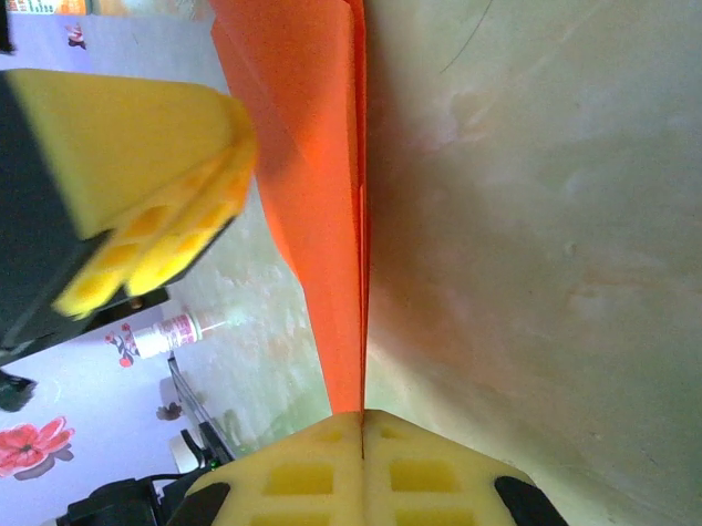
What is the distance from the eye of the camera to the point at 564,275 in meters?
0.07

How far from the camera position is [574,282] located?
0.07 metres

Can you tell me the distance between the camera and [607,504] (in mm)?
80

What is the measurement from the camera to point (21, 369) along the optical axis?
0.60m

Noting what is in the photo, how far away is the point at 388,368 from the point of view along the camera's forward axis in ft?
0.44

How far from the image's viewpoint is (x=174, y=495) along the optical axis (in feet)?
1.36

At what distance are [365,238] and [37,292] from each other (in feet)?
0.24

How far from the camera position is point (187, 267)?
14.3 cm

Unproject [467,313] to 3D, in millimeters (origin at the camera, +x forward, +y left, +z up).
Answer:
(98, -27, -12)

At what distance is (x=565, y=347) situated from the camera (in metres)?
0.08

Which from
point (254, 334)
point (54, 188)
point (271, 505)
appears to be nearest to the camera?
point (271, 505)

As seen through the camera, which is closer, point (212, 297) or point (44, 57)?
point (212, 297)

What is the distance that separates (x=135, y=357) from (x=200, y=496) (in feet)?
2.35

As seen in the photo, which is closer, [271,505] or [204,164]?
[271,505]

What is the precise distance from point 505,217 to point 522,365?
1.23 inches

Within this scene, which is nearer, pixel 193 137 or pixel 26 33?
pixel 193 137

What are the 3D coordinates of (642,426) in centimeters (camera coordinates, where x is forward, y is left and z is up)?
(7.1, -4.9, -2.7)

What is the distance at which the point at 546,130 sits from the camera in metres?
0.07

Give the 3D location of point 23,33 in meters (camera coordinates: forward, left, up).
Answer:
(0.573, 0.436, 0.305)

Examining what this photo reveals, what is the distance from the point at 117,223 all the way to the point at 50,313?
0.03 metres

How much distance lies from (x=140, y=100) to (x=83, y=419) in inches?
28.49

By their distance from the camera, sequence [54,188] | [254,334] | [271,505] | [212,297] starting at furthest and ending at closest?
1. [212,297]
2. [254,334]
3. [54,188]
4. [271,505]
